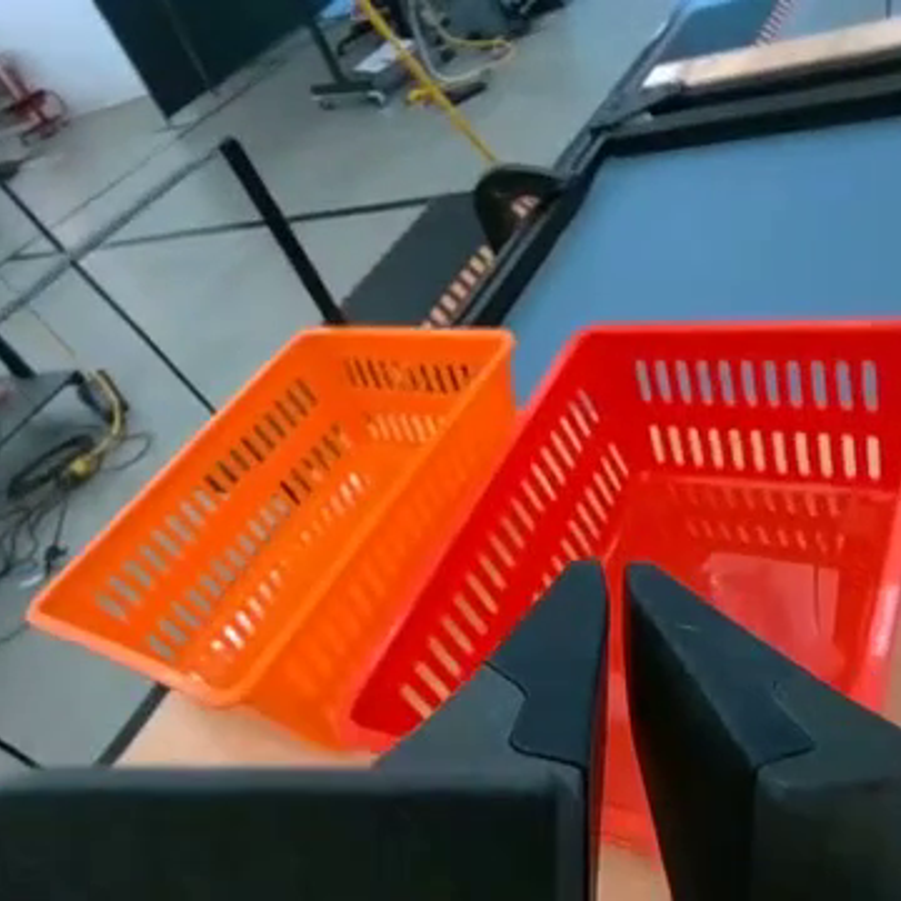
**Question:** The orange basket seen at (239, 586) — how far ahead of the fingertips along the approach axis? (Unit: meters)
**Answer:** 0.176 meters.

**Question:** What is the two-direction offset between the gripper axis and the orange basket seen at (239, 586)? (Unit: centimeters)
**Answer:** 12.5 centimeters left, then 9.6 centimeters down.

